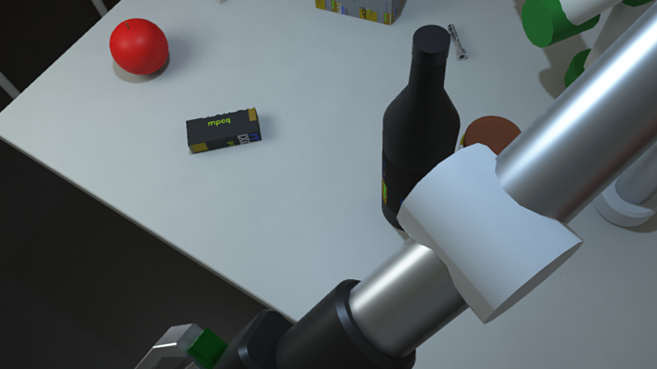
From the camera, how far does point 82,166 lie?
29.83 inches

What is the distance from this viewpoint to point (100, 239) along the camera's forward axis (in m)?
1.413

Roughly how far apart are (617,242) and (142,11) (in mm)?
792

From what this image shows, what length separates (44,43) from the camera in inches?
69.70

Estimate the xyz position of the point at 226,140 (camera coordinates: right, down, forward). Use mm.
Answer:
(-140, -61, 738)

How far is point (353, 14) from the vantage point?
2.784 feet

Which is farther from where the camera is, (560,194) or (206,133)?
(206,133)

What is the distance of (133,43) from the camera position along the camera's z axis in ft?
2.514

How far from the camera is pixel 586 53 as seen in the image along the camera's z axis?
2.420 ft

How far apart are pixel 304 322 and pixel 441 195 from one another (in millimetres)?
100

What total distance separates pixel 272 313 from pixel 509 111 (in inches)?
21.87

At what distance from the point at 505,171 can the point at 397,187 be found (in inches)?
14.13

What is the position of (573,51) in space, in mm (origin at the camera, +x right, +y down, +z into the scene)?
(363, -198, 785)

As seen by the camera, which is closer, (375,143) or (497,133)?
(497,133)

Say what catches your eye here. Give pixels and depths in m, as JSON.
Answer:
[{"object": "bottle", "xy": [418, 122], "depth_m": 0.486}, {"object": "bolt", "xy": [457, 43], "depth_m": 0.794}, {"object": "box", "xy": [223, 130], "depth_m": 0.739}]

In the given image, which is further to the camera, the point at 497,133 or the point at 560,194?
the point at 497,133

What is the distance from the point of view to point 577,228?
65.4 cm

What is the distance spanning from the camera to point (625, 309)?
603 mm
